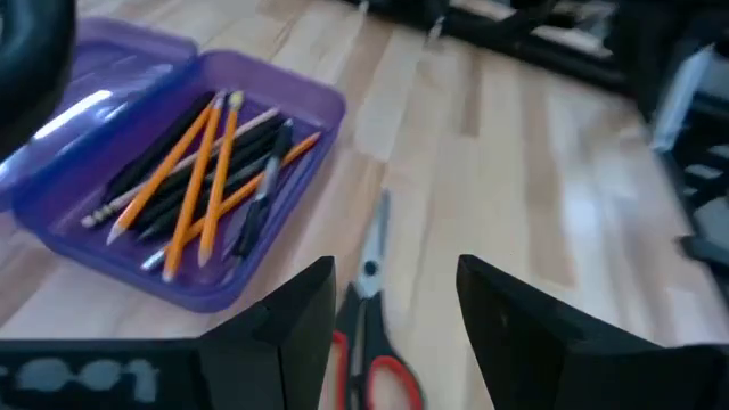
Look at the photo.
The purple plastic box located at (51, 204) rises 4 centimetres from the table.
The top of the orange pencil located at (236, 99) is 2 centimetres above the table.
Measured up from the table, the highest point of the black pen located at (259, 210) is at 2 centimetres.
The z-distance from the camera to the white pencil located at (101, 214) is 24 centimetres.
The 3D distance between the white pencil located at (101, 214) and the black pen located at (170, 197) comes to 4 centimetres.
